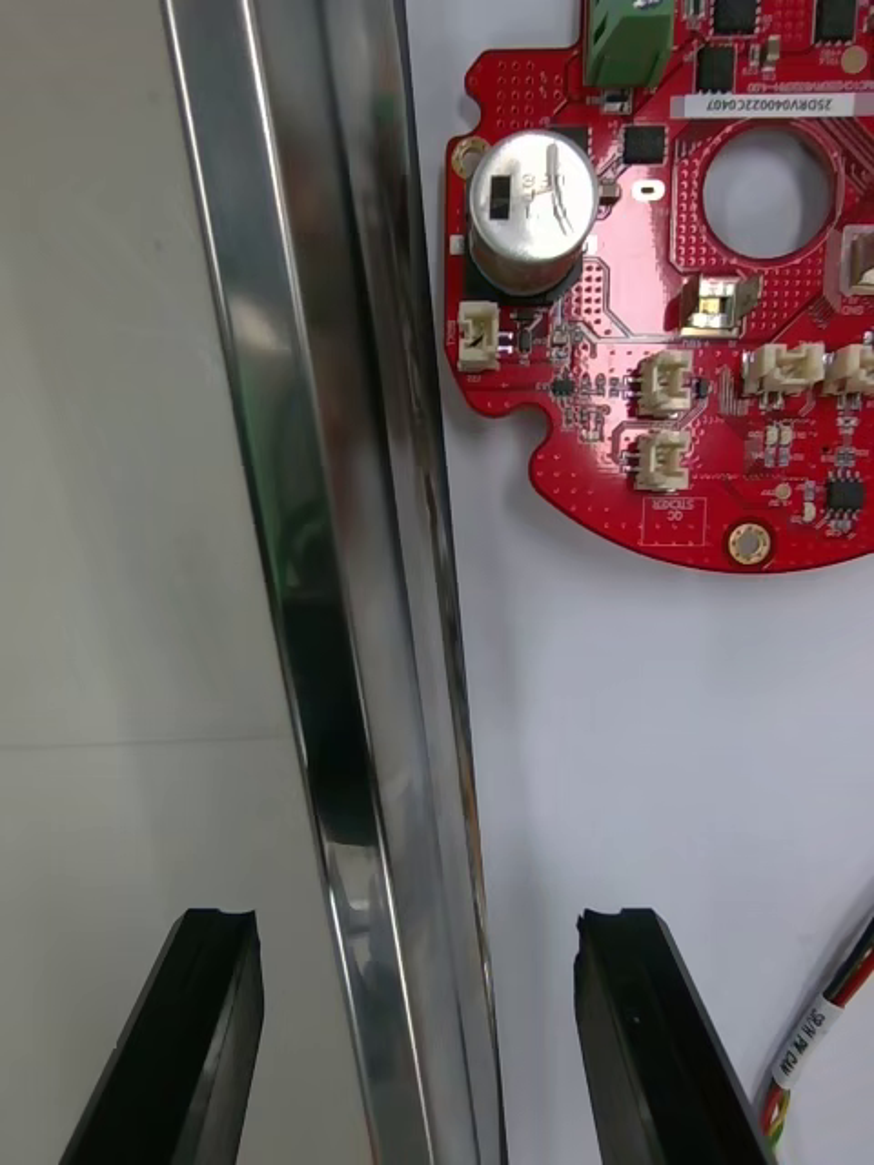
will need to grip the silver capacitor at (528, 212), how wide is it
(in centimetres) 1.5
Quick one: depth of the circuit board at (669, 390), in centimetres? 9.9
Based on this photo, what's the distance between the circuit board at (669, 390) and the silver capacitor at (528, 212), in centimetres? 3.1
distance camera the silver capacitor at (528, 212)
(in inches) 3.4
